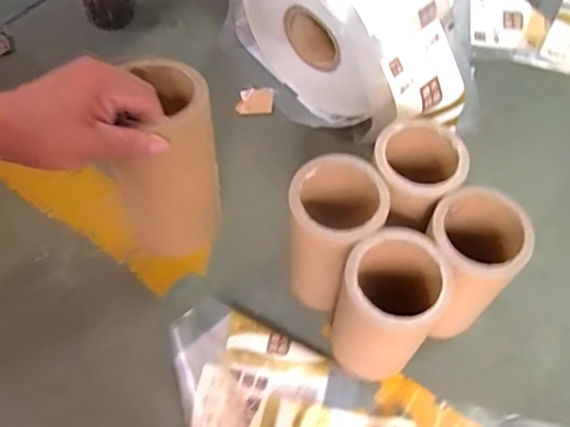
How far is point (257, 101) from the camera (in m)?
0.785
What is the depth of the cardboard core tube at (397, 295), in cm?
54.1
